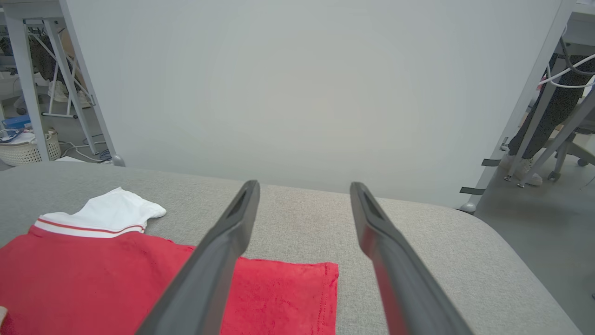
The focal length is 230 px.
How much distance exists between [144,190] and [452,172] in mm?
745

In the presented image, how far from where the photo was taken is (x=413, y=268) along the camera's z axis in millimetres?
64

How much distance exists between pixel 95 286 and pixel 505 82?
2.658ft

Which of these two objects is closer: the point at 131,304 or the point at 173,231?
the point at 131,304

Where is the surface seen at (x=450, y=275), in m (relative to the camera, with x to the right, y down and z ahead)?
(0.206, 0.145, 0.298)

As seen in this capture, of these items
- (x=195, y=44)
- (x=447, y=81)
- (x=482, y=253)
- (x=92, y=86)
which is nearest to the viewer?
(x=482, y=253)

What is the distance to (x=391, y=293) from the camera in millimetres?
63

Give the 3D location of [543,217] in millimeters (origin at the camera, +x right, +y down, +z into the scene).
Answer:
(1198, 245, 1049)

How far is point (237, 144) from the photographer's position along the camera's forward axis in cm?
69.6

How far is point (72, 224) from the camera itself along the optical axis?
322 mm

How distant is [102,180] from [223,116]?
32.5 cm

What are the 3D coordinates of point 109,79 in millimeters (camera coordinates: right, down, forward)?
(-561, -264, 668)

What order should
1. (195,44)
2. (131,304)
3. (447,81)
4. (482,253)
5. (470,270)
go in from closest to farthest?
(131,304), (470,270), (482,253), (447,81), (195,44)

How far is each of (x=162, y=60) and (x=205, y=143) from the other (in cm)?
25.1

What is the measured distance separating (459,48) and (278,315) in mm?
610

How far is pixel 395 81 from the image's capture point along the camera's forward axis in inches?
21.25

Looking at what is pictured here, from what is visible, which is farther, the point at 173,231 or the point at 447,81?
the point at 447,81

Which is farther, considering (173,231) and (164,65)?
(164,65)

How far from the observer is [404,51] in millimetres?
507

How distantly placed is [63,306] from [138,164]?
69.1 cm

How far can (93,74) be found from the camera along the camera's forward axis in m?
0.669

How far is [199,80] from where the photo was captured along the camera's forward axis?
620mm

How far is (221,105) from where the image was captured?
64.4 centimetres
